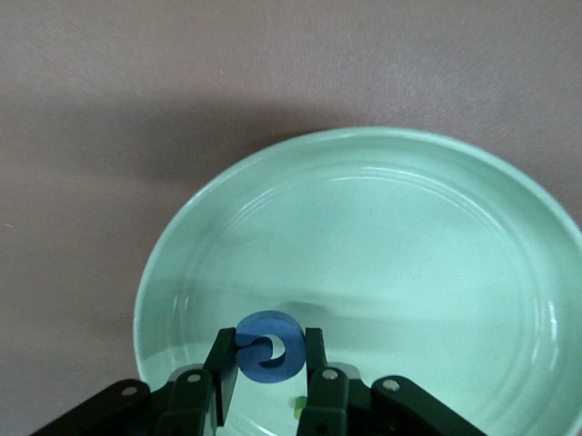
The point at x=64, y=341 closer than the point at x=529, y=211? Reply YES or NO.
NO.
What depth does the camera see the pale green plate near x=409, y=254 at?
0.159 m.
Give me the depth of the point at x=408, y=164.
0.143 m.
